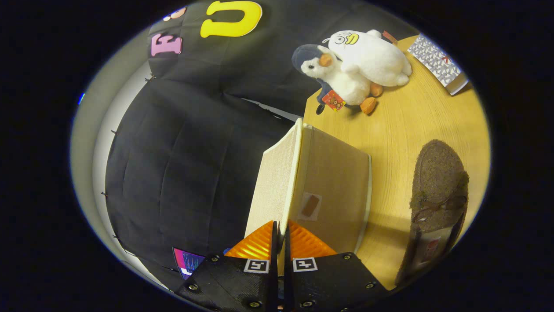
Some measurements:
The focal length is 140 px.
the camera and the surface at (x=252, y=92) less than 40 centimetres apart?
Nope.
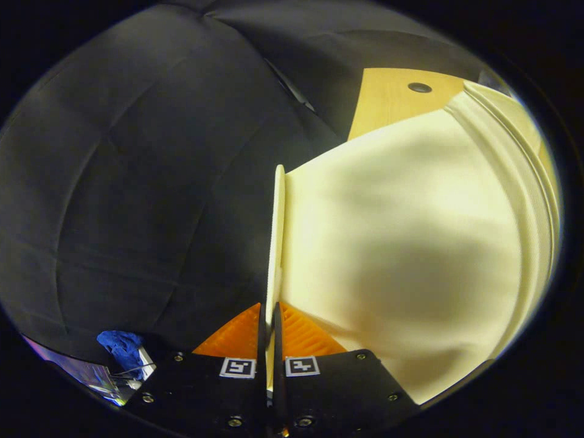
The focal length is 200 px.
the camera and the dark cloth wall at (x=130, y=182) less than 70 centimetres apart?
Yep.
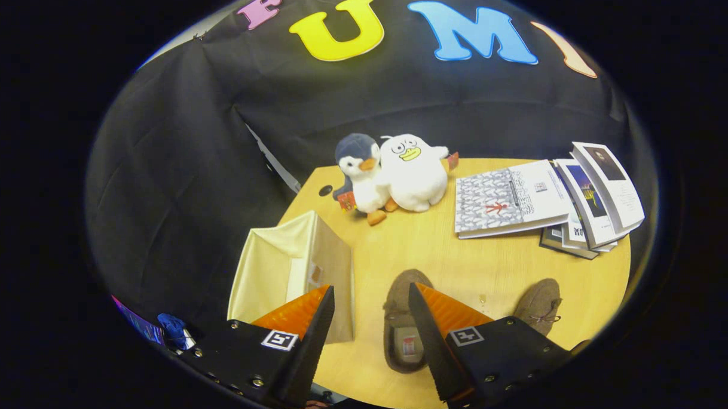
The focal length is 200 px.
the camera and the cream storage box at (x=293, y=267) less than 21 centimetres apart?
Nope.
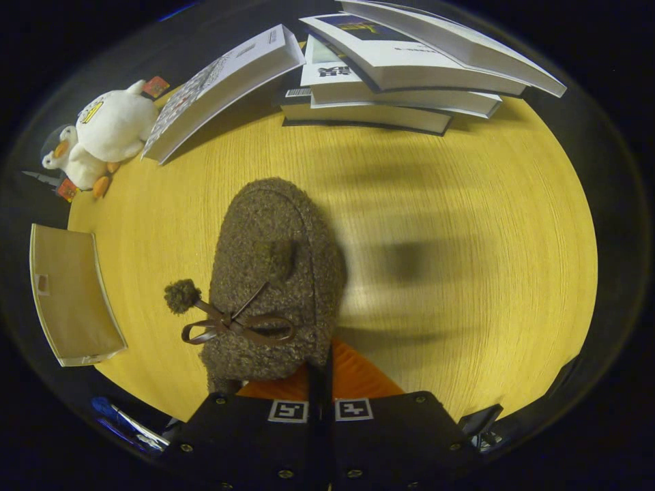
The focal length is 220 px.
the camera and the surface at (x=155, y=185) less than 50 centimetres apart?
Yep.
